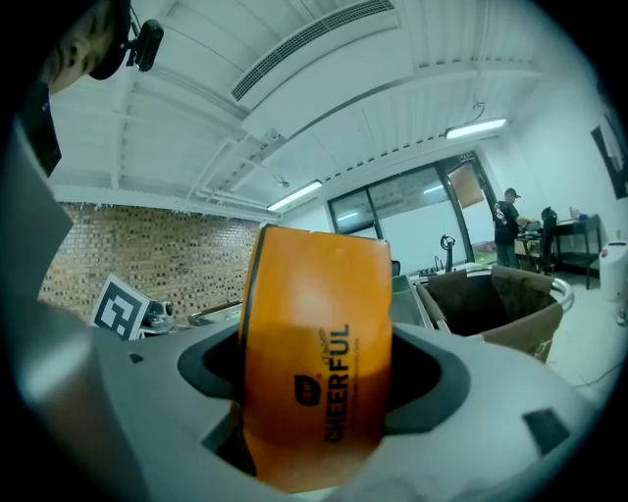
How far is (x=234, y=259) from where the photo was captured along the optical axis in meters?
2.39

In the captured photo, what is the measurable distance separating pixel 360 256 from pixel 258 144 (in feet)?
7.07

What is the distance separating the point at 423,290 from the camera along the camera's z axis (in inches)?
13.83

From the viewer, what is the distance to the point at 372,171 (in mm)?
2395

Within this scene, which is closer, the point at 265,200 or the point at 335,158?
the point at 335,158

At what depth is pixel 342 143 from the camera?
1.88m

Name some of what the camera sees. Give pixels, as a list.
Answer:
- box [314,324]

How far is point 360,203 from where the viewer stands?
2.90 metres

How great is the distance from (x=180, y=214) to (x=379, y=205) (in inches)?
135.07

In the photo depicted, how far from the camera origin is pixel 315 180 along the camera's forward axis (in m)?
2.12

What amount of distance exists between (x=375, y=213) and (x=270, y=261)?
299.3 centimetres

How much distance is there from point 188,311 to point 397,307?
7.978 feet

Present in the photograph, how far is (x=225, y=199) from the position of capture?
2.11 m

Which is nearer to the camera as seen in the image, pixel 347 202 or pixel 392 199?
pixel 392 199

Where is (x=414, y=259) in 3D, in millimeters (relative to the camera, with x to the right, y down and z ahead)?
(1803, 209, 2392)

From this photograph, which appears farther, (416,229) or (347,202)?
(347,202)

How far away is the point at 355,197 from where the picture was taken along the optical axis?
294.6 centimetres

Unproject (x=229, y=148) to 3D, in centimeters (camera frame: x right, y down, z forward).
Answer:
(-93.2, -107.2, 127.4)
